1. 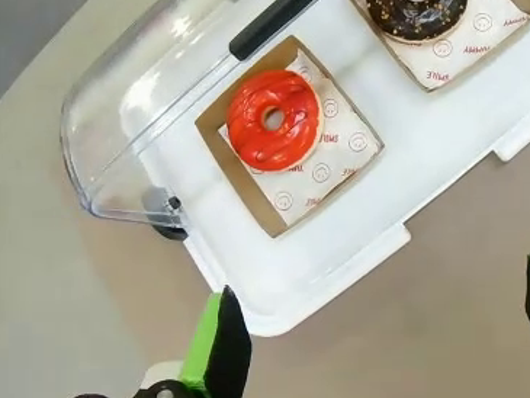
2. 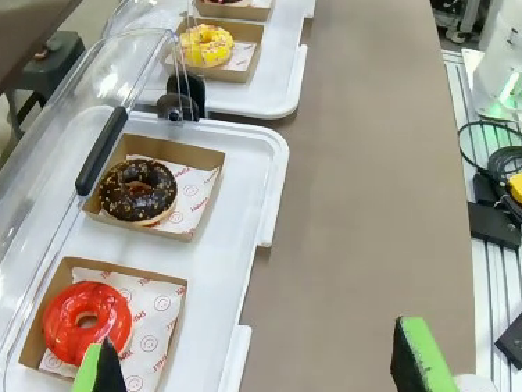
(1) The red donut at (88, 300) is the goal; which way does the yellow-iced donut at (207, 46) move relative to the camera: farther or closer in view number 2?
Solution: closer
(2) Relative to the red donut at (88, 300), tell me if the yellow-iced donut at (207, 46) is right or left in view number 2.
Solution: right
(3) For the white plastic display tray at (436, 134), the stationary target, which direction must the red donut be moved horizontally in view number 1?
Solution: right
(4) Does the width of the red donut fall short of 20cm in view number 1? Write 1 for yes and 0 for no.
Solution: 1
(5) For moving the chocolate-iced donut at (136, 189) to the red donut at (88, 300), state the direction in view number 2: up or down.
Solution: down
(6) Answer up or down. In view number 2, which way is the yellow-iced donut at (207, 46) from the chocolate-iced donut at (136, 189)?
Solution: up
